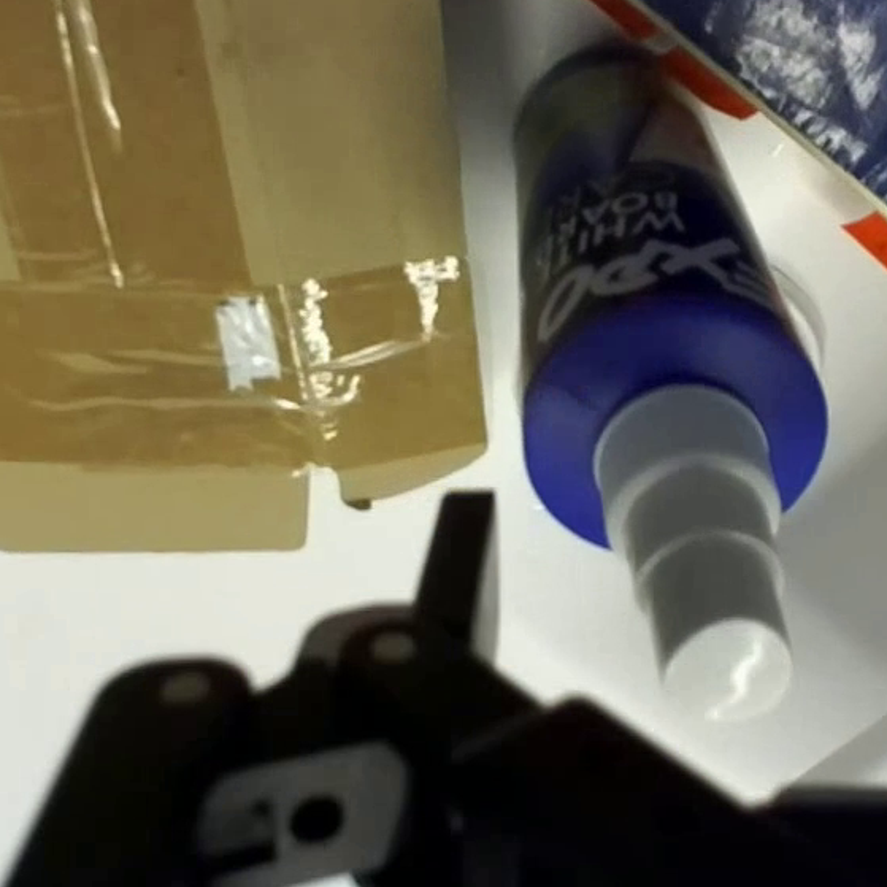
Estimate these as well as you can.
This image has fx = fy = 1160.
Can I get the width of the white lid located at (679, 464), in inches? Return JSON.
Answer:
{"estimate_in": 0.8}
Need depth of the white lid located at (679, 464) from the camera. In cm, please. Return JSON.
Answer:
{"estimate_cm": 17.1}
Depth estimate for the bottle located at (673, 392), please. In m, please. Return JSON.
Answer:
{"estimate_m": 0.180}
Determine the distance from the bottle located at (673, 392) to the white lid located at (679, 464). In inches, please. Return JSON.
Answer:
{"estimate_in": 0.6}
